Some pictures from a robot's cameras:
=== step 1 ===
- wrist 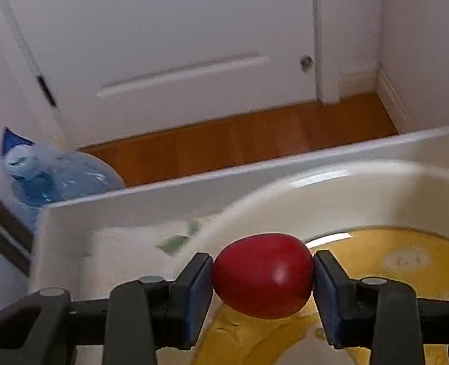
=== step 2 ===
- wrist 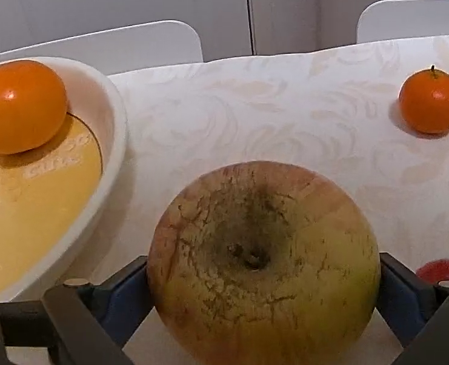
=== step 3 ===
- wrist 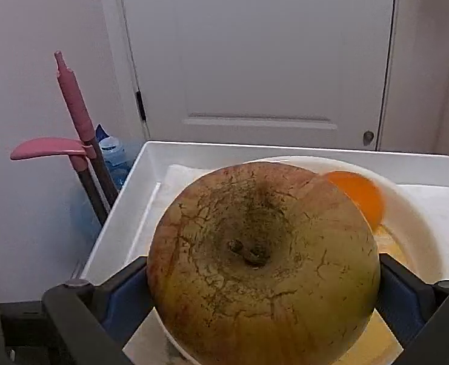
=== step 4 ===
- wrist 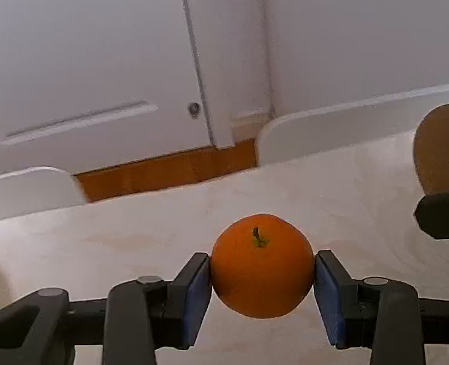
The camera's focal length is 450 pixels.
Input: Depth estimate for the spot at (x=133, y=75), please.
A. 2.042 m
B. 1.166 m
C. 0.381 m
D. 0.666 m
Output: B
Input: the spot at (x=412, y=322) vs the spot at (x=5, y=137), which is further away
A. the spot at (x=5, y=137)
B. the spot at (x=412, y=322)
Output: A
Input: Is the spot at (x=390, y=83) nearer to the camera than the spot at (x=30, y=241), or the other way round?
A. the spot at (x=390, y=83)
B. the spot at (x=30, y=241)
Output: B
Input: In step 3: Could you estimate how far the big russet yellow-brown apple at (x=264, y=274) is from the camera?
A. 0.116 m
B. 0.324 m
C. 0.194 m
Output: A
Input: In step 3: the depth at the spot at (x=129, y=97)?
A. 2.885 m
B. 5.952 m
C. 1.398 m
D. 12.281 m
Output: C
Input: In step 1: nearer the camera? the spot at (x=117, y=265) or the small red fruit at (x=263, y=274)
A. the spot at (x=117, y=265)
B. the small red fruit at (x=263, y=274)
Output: B
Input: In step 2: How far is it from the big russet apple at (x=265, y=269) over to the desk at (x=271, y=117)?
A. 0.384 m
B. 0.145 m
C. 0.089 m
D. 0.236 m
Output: B
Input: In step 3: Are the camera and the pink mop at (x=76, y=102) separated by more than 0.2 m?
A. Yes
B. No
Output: A
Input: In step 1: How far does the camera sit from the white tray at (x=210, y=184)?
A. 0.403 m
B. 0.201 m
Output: B
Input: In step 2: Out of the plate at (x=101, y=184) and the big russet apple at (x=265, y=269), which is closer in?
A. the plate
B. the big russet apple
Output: B
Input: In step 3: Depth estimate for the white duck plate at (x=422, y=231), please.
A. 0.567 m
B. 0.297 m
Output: B
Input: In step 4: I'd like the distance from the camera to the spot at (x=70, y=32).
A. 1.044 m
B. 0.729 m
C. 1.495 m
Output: A
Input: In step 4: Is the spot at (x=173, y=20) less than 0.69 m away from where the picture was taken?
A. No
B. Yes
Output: A
